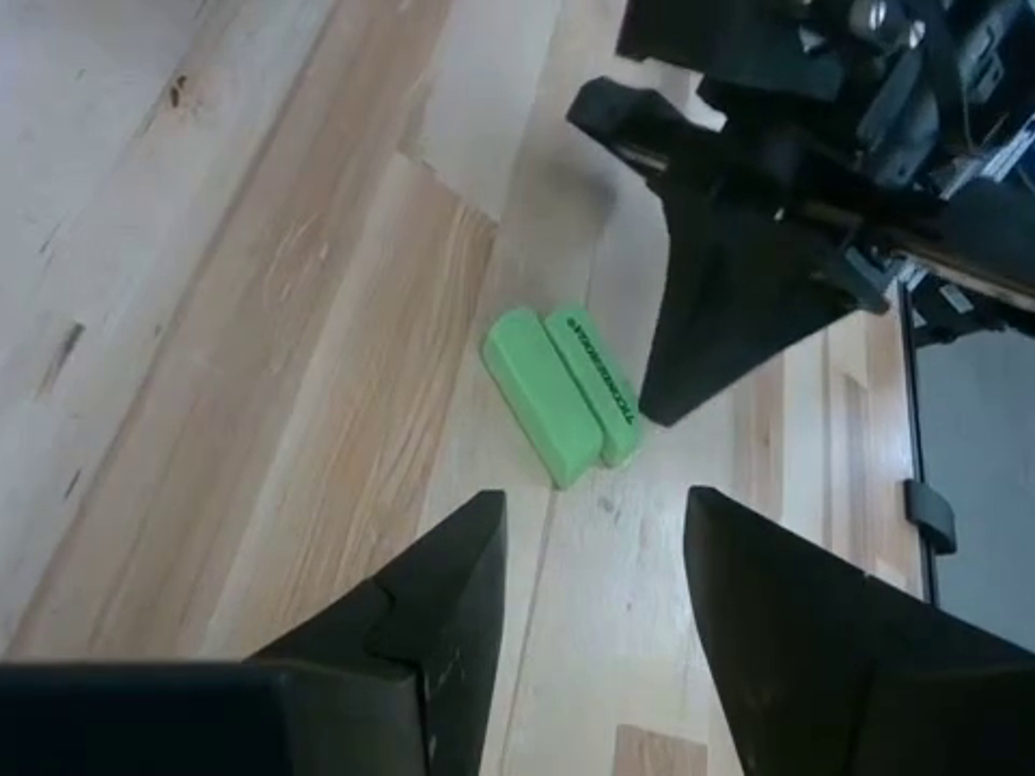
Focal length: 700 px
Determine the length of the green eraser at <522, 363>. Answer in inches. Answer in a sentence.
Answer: End to end, the green eraser at <522, 363> spans about 2.2 in.
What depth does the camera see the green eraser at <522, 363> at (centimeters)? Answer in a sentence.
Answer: The green eraser at <522, 363> lies at roughly 22.5 cm from the camera.
